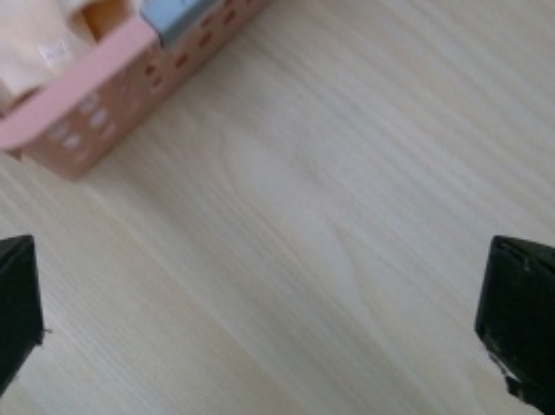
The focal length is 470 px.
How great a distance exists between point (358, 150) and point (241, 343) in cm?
10.6

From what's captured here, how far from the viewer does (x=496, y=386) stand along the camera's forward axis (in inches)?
8.58

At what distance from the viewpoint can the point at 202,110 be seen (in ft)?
0.743

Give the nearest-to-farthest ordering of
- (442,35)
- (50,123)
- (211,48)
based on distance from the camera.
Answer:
(50,123)
(211,48)
(442,35)

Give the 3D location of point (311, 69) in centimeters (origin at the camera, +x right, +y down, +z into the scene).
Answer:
(1.6, -6.8, 23.7)

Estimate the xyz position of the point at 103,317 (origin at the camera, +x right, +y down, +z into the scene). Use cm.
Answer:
(-7.9, 5.0, 20.2)

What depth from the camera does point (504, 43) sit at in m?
0.253

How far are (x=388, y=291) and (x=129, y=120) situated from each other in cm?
14.1

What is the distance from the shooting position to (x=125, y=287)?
20.5 centimetres

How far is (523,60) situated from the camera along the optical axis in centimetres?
25.2

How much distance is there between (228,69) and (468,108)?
0.119 meters

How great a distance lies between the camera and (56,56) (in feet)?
0.636

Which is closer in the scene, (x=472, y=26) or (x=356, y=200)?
(x=356, y=200)

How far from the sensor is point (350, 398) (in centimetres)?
20.9

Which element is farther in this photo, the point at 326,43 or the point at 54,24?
the point at 326,43

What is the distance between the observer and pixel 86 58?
138mm

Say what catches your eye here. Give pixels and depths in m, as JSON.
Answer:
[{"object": "cream cloth", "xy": [37, 16], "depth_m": 0.200}]

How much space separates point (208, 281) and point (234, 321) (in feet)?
0.071
